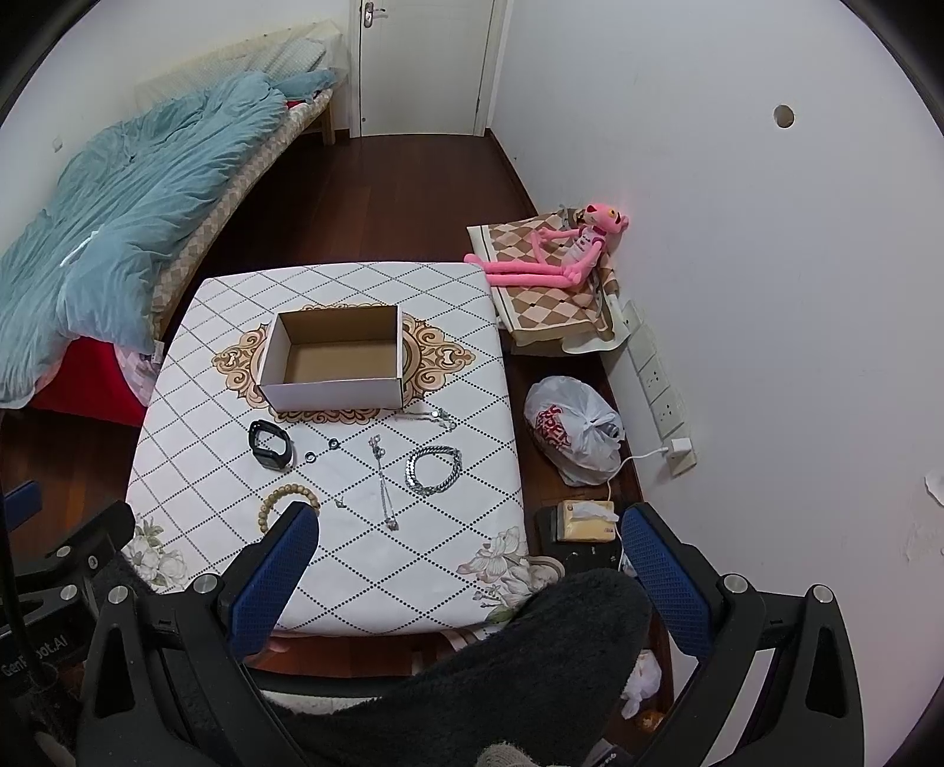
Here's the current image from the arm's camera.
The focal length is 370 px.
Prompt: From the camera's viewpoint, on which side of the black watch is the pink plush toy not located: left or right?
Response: Left

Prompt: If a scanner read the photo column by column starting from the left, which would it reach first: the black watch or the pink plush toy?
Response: The black watch

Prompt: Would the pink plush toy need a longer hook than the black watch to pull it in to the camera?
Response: Yes

